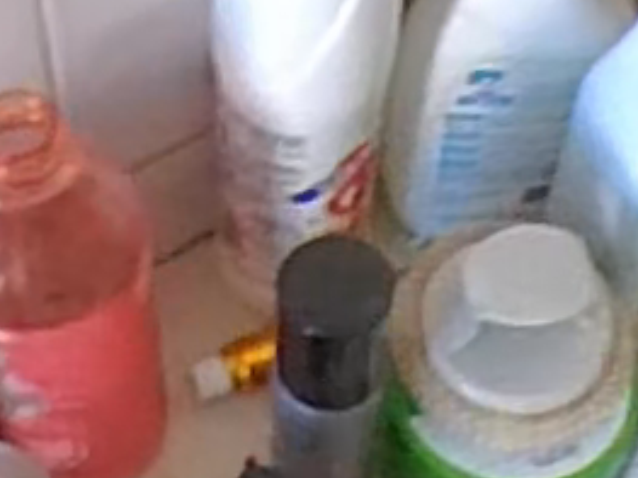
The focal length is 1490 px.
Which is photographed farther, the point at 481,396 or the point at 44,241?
the point at 481,396

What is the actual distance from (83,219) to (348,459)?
0.128 metres

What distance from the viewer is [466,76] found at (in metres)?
0.524

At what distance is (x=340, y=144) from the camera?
49.9 centimetres

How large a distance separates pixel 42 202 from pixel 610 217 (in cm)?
20.2

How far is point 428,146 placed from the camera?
0.559 m

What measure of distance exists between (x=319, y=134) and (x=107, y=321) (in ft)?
0.303

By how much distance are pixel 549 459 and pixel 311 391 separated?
9.2cm

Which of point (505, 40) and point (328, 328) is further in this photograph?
point (505, 40)

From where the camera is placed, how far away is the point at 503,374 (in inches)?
19.09

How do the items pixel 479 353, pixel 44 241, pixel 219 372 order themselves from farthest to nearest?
pixel 219 372, pixel 479 353, pixel 44 241

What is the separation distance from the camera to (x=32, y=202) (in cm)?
42.0

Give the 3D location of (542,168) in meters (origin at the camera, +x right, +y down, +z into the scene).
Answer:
(0.084, -0.027, 0.564)

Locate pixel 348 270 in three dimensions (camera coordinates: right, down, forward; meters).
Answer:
(0.008, 0.009, 0.423)

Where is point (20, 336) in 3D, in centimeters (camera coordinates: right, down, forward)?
(-8.9, 2.9, 44.7)

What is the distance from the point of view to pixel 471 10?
0.501 metres

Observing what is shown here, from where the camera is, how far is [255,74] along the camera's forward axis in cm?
46.6

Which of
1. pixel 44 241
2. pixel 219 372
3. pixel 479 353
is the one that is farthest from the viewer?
pixel 219 372

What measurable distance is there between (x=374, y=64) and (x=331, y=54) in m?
0.024

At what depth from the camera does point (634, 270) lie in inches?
20.68

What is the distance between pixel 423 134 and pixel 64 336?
0.168 meters

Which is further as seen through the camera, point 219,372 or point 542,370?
point 219,372

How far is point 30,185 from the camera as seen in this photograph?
41.8 centimetres
